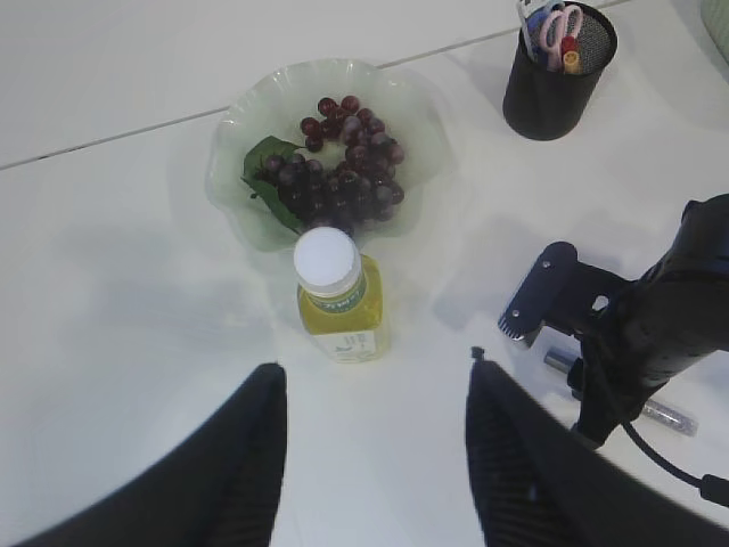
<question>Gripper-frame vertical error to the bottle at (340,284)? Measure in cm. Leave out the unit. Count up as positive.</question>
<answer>-6.2</answer>
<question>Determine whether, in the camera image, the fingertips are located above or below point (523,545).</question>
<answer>above</answer>
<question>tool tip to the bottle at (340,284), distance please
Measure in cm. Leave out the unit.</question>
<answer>21.2</answer>
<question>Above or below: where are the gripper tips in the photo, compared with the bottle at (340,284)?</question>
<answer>below</answer>
